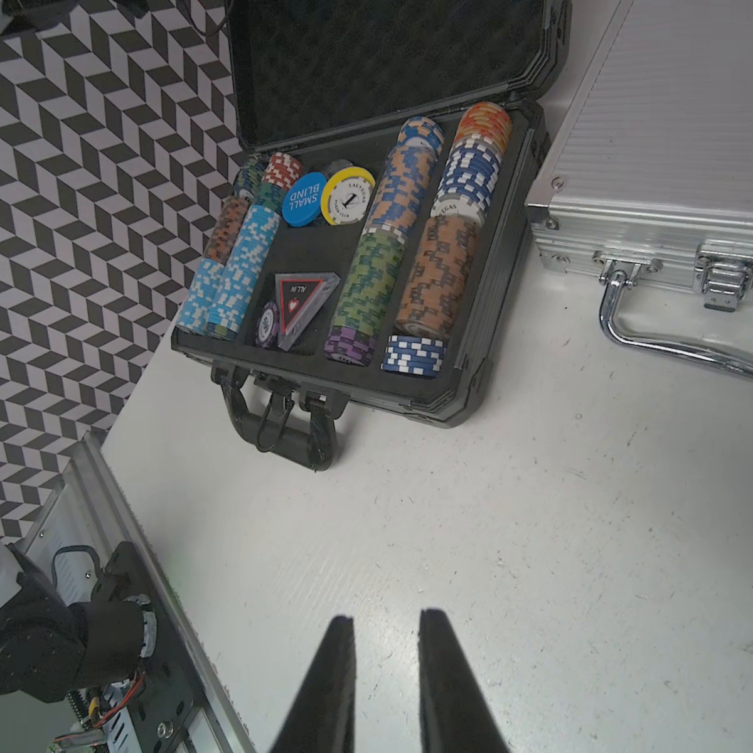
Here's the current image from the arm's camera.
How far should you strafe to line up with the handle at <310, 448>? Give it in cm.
left by 2.9 cm
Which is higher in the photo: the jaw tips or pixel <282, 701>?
the jaw tips
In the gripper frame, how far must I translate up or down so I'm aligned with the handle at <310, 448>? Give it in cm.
down by 9.2 cm
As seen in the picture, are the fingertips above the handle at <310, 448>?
no
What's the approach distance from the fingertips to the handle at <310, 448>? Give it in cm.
about 20.0 cm
